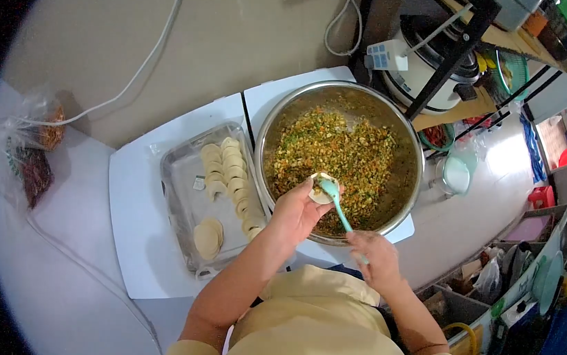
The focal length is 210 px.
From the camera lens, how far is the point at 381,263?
0.272 m

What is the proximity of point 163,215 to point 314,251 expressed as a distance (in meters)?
0.395

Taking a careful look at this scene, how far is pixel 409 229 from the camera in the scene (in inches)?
17.93

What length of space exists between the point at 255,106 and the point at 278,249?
41.7 cm

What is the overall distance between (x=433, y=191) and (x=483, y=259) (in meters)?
0.697

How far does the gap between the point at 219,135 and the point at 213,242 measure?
274 mm

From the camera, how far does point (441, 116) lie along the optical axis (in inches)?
20.36

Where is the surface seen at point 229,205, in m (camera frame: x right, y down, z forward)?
(-0.135, 0.069, 0.518)

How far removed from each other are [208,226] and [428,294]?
123.5cm

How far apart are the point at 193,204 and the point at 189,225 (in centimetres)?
5.8

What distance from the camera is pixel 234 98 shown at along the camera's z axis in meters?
0.601

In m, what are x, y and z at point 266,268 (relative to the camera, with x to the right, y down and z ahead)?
(-0.028, 0.140, 0.308)

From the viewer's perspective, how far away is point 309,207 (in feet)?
1.179

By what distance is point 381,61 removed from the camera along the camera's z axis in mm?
432

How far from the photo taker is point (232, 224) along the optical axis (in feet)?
1.659

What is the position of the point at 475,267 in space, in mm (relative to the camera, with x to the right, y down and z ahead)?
(1270, 613, 879)

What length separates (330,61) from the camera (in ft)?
1.950

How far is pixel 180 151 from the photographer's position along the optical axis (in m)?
0.535
